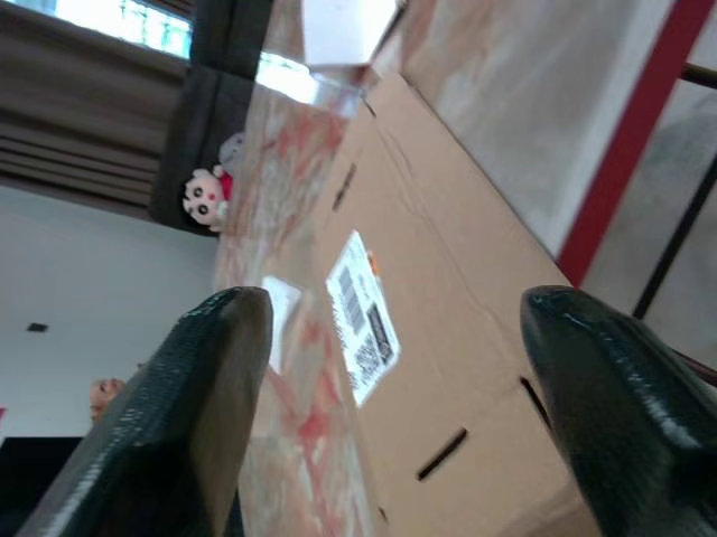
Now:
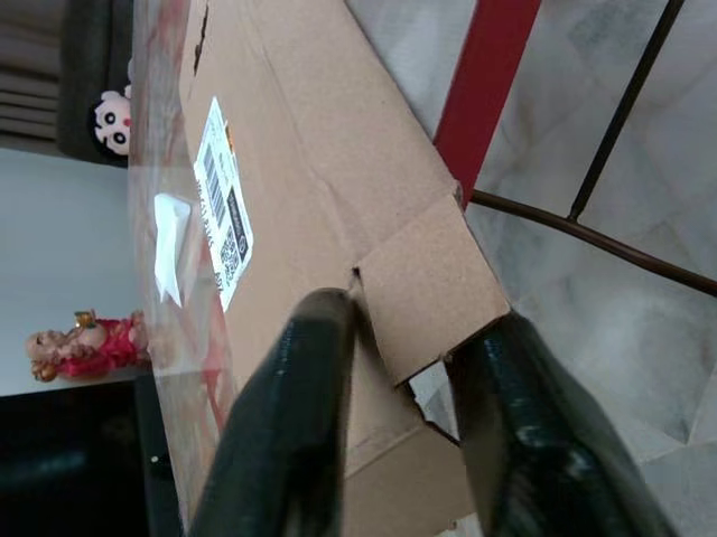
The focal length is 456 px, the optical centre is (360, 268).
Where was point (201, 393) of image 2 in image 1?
[294, 453]
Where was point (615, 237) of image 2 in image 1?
[674, 348]
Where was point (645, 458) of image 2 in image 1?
out of view
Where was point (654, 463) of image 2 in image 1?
out of view
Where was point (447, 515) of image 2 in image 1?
out of view
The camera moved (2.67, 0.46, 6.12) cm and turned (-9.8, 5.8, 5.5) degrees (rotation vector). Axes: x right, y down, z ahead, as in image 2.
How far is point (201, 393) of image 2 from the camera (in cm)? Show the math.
In image 1: (294, 453)
Lens distortion: small
With the camera's turn undone = (294, 453) rotated by (9.8, -5.8, -5.5) degrees = (265, 377)
Disparity in x = 265 - 201 = 64 px
Pixels from centre = 265 - 360 = -95 px
Depth = (focal length * move right - pixels from centre * move ahead) / disparity = (456 * 2.67 - (-95) * 6.12) / 64 = (1217.52 - (-581.4)) / 64 = 1798.92 / 64 = 28.1 cm
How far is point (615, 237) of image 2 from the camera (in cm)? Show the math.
In image 1: (674, 348)
Lens distortion: small
With the camera's turn undone = (674, 348) rotated by (9.8, -5.8, -5.5) degrees = (610, 241)
Disparity in x = 610 - 615 = -5 px, too small to triangulate
Estimated depth ~ 77.6 cm
